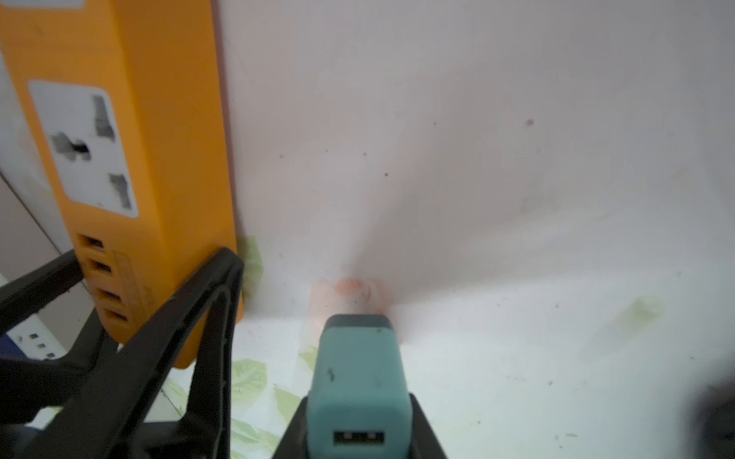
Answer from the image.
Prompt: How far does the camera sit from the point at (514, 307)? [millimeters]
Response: 114 millimeters.

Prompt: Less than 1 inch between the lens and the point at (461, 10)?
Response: Nope.

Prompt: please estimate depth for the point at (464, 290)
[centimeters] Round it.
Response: 12 centimeters.

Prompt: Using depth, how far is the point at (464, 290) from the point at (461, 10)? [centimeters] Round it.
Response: 9 centimeters.

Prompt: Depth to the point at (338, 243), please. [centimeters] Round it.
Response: 12 centimeters.

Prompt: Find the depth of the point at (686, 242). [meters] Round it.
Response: 0.09 meters.

